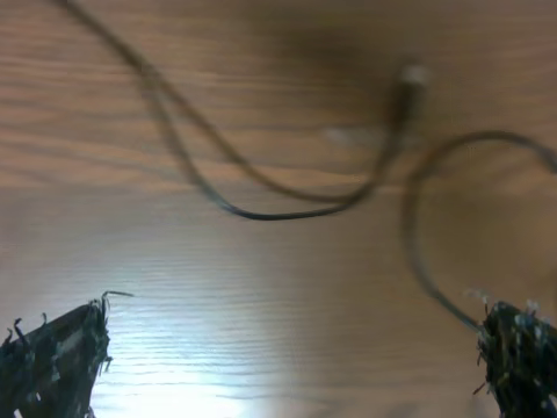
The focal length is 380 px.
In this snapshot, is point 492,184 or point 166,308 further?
point 492,184

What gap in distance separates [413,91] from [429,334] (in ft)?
0.666

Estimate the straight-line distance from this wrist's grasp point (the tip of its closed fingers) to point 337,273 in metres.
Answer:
0.213

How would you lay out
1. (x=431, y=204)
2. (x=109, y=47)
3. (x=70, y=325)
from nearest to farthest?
(x=70, y=325) < (x=109, y=47) < (x=431, y=204)

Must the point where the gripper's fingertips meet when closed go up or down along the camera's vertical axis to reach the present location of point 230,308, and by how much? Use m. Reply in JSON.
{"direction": "down", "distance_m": 0.043}

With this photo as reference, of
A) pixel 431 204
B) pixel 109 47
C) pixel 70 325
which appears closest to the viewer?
pixel 70 325

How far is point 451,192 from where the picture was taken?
311mm

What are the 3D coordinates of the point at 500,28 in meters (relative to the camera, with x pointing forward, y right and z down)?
(0.309, 0.187, -0.152)

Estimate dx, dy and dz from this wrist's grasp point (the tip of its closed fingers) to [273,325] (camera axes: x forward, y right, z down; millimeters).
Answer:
(203, -6, 58)

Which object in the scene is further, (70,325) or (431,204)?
(431,204)

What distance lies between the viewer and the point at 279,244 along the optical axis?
0.971ft

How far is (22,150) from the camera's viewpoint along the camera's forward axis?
0.272 metres

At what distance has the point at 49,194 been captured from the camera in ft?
0.904

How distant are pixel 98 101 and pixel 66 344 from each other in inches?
9.29

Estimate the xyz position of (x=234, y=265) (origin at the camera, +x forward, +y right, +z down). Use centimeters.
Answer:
(29.3, -3.3, 4.4)

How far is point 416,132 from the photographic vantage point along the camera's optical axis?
1.000ft

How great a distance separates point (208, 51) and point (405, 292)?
0.809ft

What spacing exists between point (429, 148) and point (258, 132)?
0.142 meters

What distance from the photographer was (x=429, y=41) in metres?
0.303

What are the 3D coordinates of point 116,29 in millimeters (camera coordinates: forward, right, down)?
(275, -118, -131)

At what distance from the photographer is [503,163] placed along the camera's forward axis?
0.315 meters

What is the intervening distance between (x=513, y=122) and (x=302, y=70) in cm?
18.7

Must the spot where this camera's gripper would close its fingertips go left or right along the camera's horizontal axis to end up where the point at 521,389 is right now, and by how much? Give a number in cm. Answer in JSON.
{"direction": "right", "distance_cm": 4.8}

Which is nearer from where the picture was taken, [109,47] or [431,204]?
[109,47]

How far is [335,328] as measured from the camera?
30.4 centimetres

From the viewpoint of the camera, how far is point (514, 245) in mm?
319

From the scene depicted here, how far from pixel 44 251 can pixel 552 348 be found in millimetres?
304
